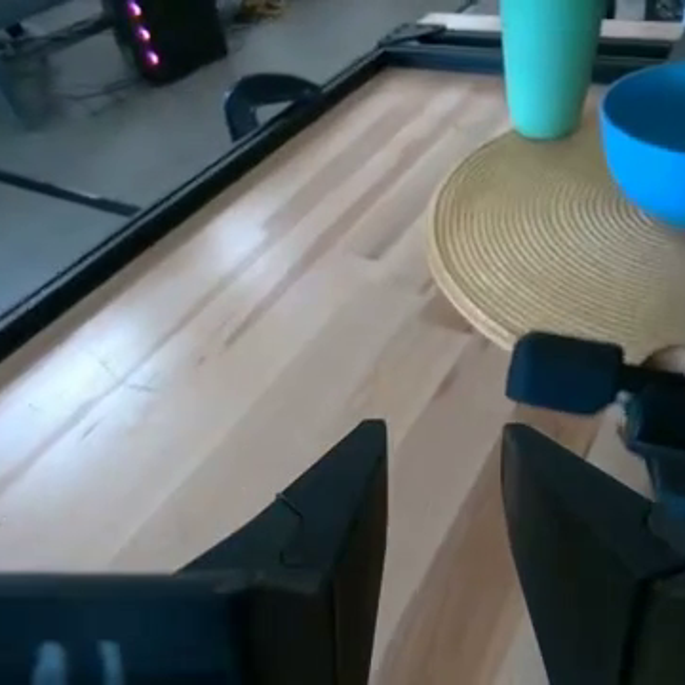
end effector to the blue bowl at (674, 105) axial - 15.5 inches
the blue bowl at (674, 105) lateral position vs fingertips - 7.6 inches right
